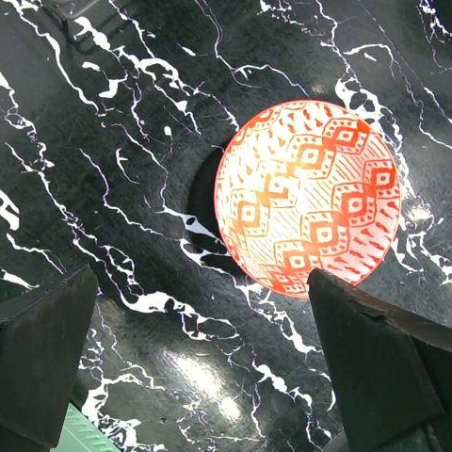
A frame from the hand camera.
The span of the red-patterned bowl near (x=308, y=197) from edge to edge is 11.7 centimetres.
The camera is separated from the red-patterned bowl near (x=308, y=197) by 26.5 centimetres.
